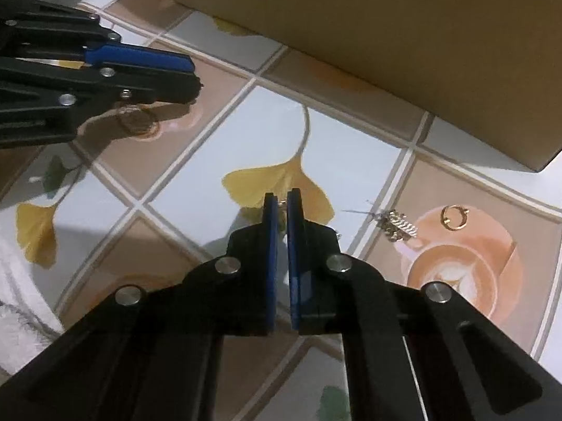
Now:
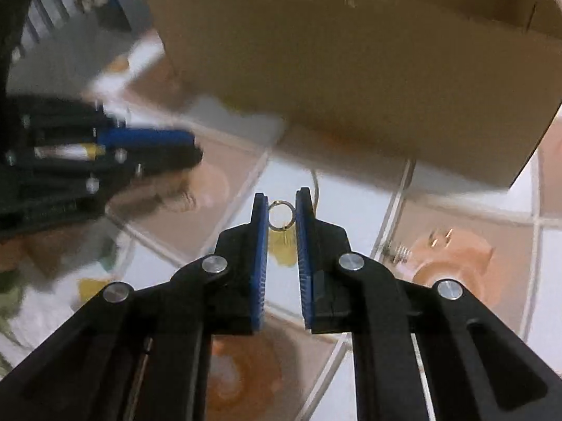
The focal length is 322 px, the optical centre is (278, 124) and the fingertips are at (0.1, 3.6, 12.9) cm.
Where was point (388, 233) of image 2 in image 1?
[390, 199]
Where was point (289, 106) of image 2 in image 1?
[291, 35]
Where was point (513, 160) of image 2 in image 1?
[548, 142]
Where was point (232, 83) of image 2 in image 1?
[230, 5]
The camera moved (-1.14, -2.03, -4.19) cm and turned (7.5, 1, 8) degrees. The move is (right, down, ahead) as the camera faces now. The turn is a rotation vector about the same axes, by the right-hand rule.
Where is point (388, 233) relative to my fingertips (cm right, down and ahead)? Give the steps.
In image 1: (390, 199)
Lens distortion: too large to triangulate
Depth by eye: about 17.5 cm
Right of the camera: about 6.5 cm
Down from the camera: about 6.5 cm
From the fingertips = (right, down, depth) - fingertips = (6.5, 6.5, 17.5) - (0.1, 3.6, 12.9) = (6.4, 2.9, 4.6) cm
Between the fingers? no
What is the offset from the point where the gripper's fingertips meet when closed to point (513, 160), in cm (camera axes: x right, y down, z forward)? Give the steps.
In image 1: (548, 142)
Lens distortion: too large to triangulate
Depth by eye: about 15.3 cm
Right of the camera: about 13.9 cm
Down from the camera: about 2.1 cm
From the fingertips = (right, down, depth) - fingertips = (13.9, 2.1, 15.3) - (0.1, 3.6, 12.9) = (13.8, -1.5, 2.4) cm
Between the fingers? no
